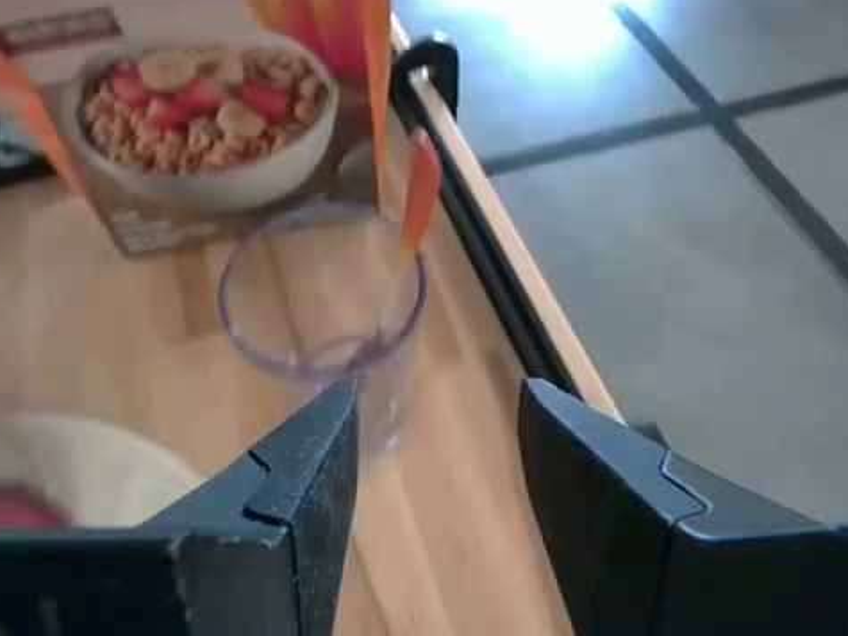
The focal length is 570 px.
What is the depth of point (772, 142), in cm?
166.6
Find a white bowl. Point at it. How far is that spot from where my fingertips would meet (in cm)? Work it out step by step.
Where the fingertips would meet: pixel (466, 412), depth ≈ 10.9 cm
White bowl: pixel (227, 190), depth ≈ 39.5 cm
Ahead = object depth - fingertip depth = 39.5 - 10.9 = 28.6 cm
Right of the fingertips ≈ -13.8 cm
Down from the fingertips ≈ -10.5 cm
Total distance = √(ahead² + right² + down²) = √(28.6² + (-13.8)² + (-10.5)²) = 33.4 cm
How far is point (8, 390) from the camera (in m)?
0.385
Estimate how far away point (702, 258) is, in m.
1.460
